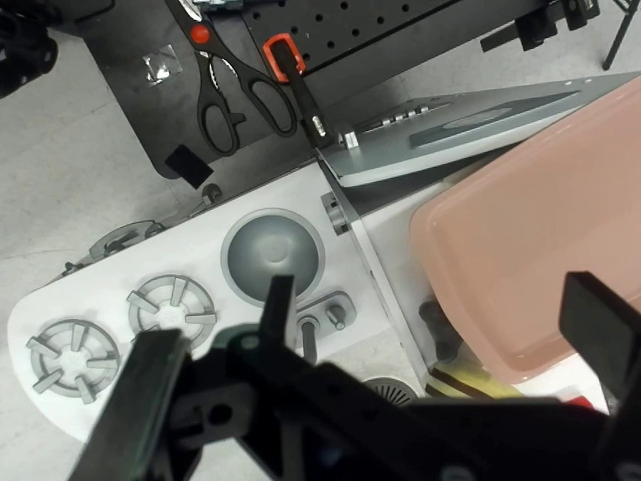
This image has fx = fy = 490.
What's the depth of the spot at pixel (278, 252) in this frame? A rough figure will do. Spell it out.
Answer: thirty-one inches
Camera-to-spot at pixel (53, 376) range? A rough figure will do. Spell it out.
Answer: thirty-one inches
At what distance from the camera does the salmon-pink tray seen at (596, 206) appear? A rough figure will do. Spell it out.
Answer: twelve inches
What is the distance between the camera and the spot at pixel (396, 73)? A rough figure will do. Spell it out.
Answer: eighteen inches
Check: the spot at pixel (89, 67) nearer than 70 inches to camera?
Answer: yes
